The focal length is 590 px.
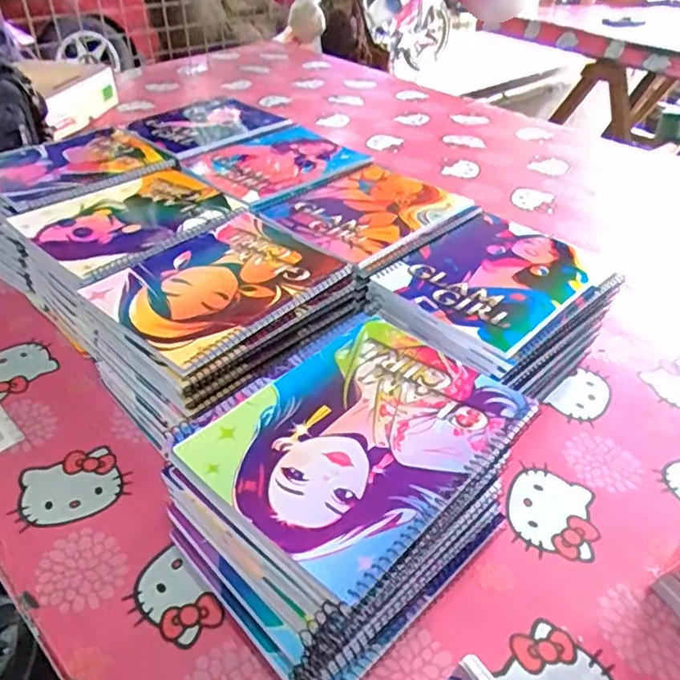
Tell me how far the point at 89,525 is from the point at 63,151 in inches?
19.49

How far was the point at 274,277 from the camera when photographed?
1.773 ft

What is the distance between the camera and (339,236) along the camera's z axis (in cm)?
60.5

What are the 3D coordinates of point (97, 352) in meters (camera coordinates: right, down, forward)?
(-0.237, 0.012, 0.578)

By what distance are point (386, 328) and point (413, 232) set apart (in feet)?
0.60

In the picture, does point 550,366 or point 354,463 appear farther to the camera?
point 550,366

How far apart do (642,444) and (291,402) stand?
13.99 inches

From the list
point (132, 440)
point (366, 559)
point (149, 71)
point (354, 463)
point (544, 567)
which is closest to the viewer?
point (366, 559)

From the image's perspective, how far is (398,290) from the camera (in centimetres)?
53.4

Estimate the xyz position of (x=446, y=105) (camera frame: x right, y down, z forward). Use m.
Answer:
(0.235, -0.519, 1.309)

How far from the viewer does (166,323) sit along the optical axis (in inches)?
19.10

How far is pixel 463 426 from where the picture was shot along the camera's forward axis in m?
0.39

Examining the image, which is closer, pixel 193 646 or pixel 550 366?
pixel 193 646

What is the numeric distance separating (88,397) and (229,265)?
0.19 meters

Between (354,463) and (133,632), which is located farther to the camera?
(133,632)

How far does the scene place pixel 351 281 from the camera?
1.838ft

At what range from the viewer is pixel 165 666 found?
392 millimetres

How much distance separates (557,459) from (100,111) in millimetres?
1114

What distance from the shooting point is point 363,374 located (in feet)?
1.40

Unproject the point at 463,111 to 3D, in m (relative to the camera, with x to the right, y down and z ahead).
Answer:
(0.268, -0.499, 1.290)

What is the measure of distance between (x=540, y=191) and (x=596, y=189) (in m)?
0.10

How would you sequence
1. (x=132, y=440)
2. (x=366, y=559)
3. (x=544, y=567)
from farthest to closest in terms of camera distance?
(x=132, y=440)
(x=544, y=567)
(x=366, y=559)

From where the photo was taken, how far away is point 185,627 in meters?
0.41
